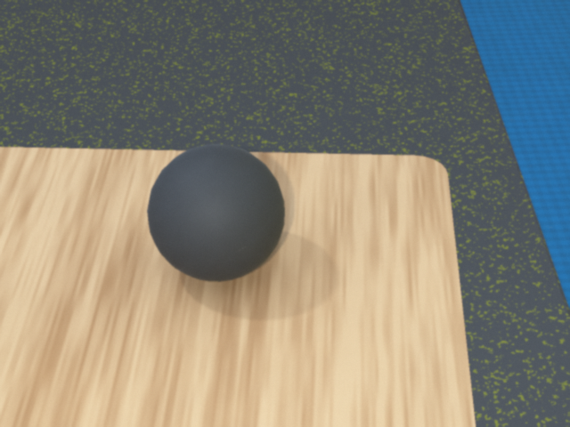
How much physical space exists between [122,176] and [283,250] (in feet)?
0.31

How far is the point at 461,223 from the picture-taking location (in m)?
0.50

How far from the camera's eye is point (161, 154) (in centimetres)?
54.3

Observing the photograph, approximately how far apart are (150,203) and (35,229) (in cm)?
7.7

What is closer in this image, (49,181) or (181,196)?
(181,196)

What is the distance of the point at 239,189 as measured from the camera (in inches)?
17.12

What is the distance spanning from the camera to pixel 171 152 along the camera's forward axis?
544 millimetres

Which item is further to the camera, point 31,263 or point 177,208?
point 31,263

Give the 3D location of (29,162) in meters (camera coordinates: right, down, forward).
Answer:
(-0.123, -0.025, 0.539)

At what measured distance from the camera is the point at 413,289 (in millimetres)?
464

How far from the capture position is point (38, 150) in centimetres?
54.6

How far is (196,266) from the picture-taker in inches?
17.42

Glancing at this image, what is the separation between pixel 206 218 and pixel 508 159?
0.578ft

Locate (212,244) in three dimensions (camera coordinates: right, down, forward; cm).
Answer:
(-2.8, 1.2, 43.4)

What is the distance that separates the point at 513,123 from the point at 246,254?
5.545 ft

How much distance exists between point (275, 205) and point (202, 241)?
0.03 meters

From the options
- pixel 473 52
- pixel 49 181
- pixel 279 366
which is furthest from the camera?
pixel 473 52

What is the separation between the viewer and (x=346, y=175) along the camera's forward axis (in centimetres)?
52.7

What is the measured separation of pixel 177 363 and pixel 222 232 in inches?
2.11

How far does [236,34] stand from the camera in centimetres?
63.7

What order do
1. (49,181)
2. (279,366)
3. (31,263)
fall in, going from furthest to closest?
(49,181), (31,263), (279,366)

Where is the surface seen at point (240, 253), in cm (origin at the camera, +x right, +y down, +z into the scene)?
(-1.8, 1.6, 43.9)
